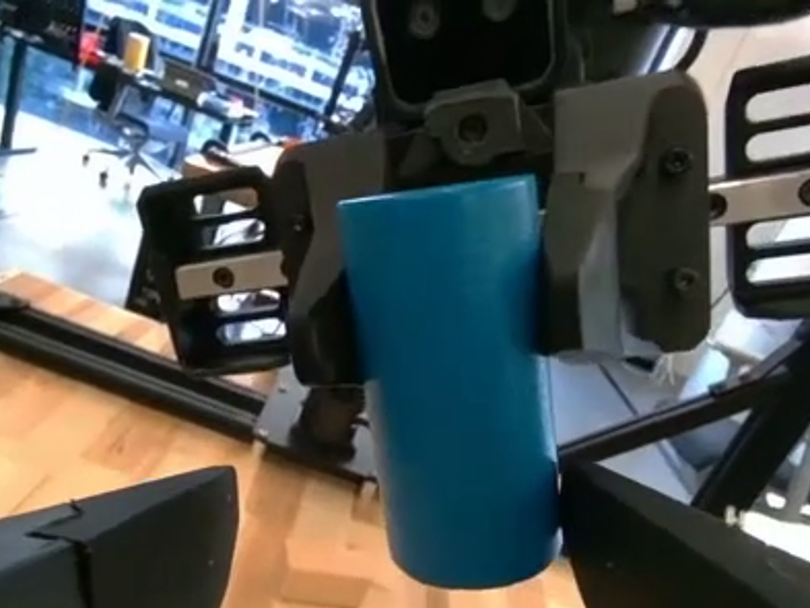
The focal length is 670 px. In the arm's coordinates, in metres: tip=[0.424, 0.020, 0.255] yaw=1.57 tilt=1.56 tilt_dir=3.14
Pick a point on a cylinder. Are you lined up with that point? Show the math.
Cylinder: pixel (452, 392)
Going straight down, the gripper lands at: (396, 494)
Gap right in the picture: about 0.000 m
Gap up in the picture: about -0.006 m, ignoring height (the point only appears above the landing spot because of the viewpoint)
Picture right, in the arm's axes = (cos(yaw), sin(yaw)) = (cos(1.57), sin(1.57)) = (0.001, 1.000)
Picture up, in the arm's axes = (-sin(yaw), cos(yaw)) = (-1.000, 0.001)
Move = gap right * picture right + gap up * picture up = 0.000 * (0.001, 1.000) + (-0.006) * (-1.000, 0.001) = (0.006, 0.000) m
Goal = tip + move = (0.424, 0.020) + (0.006, 0.000) = (0.430, 0.020) m
Distance to move = sqrt(0.006^2 + 0.000^2) = 0.006 m
Lined up (within 0.02 m)? 0.006 < 0.02, so yes
